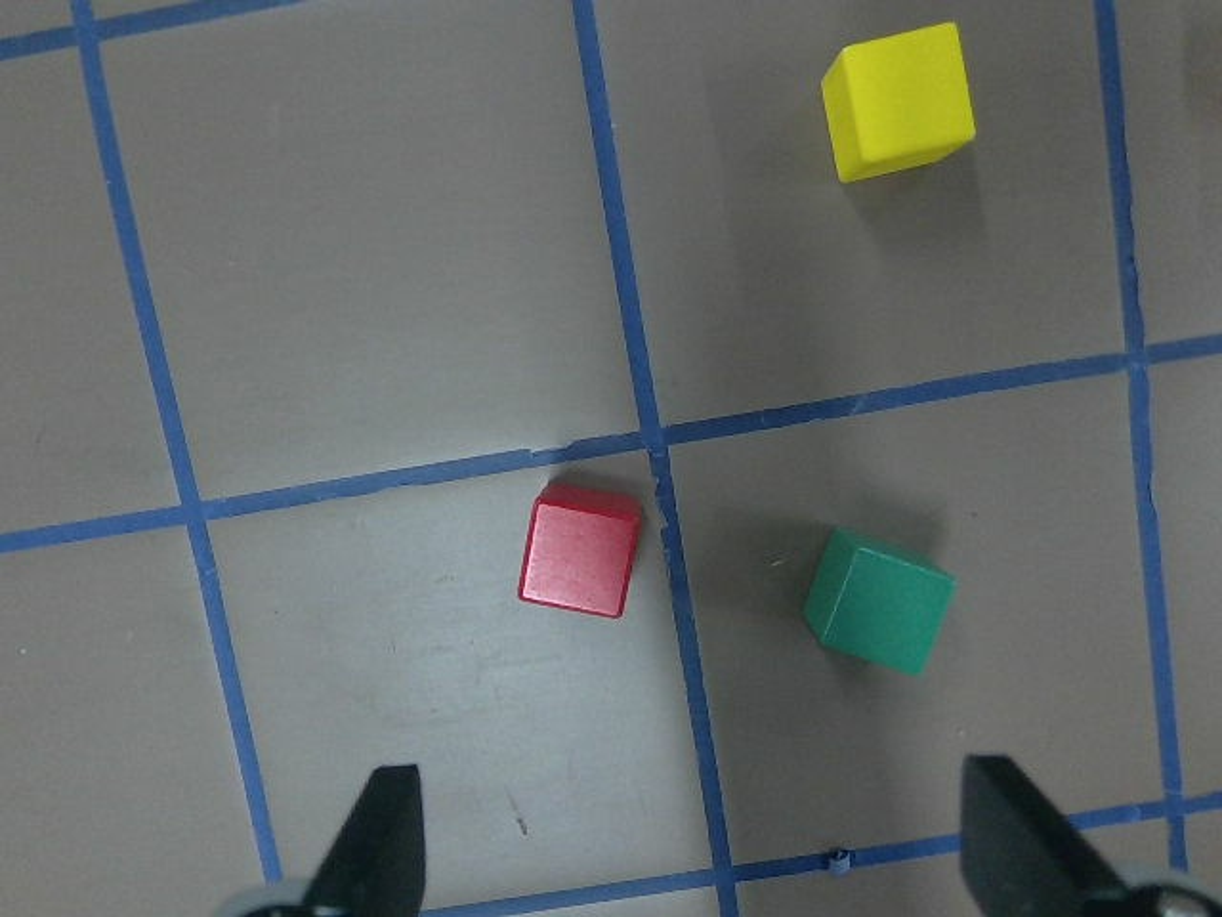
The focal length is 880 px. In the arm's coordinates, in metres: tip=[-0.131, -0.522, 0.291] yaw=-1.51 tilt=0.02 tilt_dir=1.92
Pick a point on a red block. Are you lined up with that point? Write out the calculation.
Red block: pixel (583, 530)
Where the gripper would land: (654, 509)
Gap right in the picture: about -0.033 m
Gap up in the picture: about 0.000 m
Picture right, in the arm's axes = (cos(yaw), sin(yaw)) = (cos(-1.51), sin(-1.51)) = (0.061, -0.998)
Picture up, in the arm's axes = (-sin(yaw), cos(yaw)) = (0.998, 0.061)
Move = gap right * picture right + gap up * picture up = -0.033 * (0.061, -0.998) + 0.000 * (0.998, 0.061) = (-0.002, 0.033) m
Goal = tip + move = (-0.131, -0.522) + (-0.002, 0.033) = (-0.133, -0.489) m
Distance to move = sqrt((-0.002)^2 + 0.033^2) = 0.033 m
Lined up (within 0.02 m)? 0.033 >= 0.02, so no
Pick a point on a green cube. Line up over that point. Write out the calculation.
Green cube: pixel (875, 606)
Where the gripper would land: (654, 509)
Gap right in the picture: about 0.100 m
Gap up in the picture: about -0.036 m
Picture right, in the arm's axes = (cos(yaw), sin(yaw)) = (cos(-1.51), sin(-1.51)) = (0.061, -0.998)
Picture up, in the arm's axes = (-sin(yaw), cos(yaw)) = (0.998, 0.061)
Move = gap right * picture right + gap up * picture up = 0.100 * (0.061, -0.998) + (-0.036) * (0.998, 0.061) = (-0.030, -0.102) m
Goal = tip + move = (-0.131, -0.522) + (-0.030, -0.102) = (-0.161, -0.624) m
Distance to move = sqrt((-0.030)^2 + (-0.102)^2) = 0.106 m
Lined up already (within 0.02 m)? 0.106 >= 0.02, so no
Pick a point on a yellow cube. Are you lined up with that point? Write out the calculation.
Yellow cube: pixel (898, 100)
Where the gripper would land: (654, 509)
Gap right in the picture: about 0.103 m
Gap up in the picture: about 0.186 m
Picture right, in the arm's axes = (cos(yaw), sin(yaw)) = (cos(-1.51), sin(-1.51)) = (0.061, -0.998)
Picture up, in the arm's axes = (-sin(yaw), cos(yaw)) = (0.998, 0.061)
Move = gap right * picture right + gap up * picture up = 0.103 * (0.061, -0.998) + 0.186 * (0.998, 0.061) = (0.192, -0.091) m
Goal = tip + move = (-0.131, -0.522) + (0.192, -0.091) = (0.061, -0.613) m
Distance to move = sqrt(0.192^2 + (-0.091)^2) = 0.212 m
Lined up (within 0.02 m)? 0.212 >= 0.02, so no
